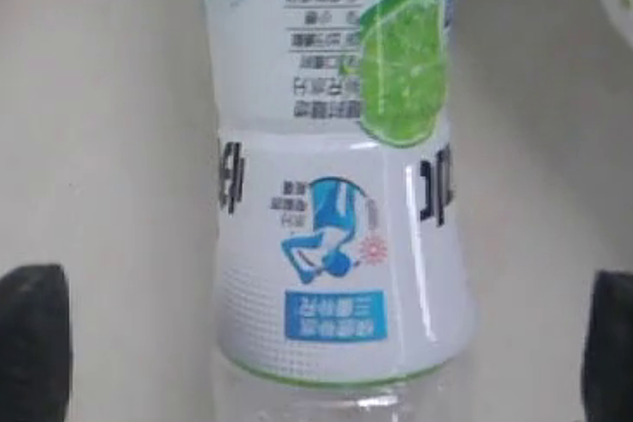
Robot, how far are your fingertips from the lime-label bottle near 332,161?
approximately 72 mm

